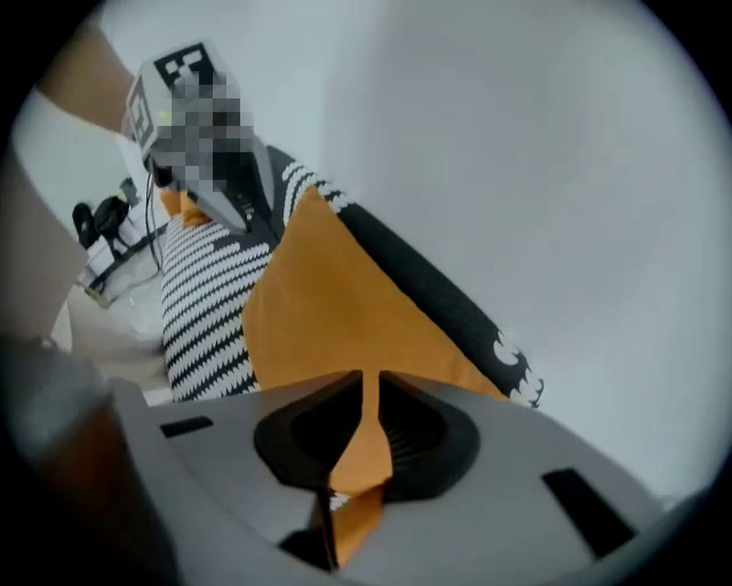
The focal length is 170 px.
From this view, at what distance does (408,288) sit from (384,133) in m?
0.242

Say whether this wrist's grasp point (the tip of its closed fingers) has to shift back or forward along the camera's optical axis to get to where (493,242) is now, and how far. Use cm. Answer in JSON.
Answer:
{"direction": "forward", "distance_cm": 6.7}

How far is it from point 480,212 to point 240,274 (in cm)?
65.0

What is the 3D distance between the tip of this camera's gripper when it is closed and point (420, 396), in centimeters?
4.6

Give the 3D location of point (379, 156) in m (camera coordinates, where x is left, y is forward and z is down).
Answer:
(-0.012, 0.235, -0.210)

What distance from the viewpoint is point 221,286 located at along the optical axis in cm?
45.6

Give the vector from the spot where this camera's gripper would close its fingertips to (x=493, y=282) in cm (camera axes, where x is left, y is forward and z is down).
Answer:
(-16.2, 8.7, -6.2)

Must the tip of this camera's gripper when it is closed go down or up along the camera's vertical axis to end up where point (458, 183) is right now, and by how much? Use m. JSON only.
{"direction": "up", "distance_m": 0.177}

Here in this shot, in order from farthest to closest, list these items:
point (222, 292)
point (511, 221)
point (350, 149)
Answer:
point (222, 292)
point (350, 149)
point (511, 221)

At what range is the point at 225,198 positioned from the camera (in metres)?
0.126

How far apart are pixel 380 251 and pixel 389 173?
0.127 metres

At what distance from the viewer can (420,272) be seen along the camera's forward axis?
26.0cm

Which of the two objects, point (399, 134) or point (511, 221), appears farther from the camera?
point (399, 134)

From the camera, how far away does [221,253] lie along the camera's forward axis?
529 millimetres

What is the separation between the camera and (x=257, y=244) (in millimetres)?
592

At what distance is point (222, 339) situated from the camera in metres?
0.369

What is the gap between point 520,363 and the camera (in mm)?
189

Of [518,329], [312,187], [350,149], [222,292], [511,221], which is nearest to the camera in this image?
[511,221]

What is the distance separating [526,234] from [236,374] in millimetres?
586

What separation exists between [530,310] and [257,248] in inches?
30.14

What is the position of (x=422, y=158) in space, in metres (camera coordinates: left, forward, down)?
(-0.066, 0.188, -0.169)

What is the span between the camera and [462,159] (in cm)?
15.3

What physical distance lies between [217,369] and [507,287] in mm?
603

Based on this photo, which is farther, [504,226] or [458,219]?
[458,219]

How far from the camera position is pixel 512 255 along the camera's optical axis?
161 mm

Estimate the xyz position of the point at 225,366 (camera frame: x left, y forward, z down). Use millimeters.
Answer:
(361, 335, 193)

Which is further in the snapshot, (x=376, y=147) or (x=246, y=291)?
(x=246, y=291)
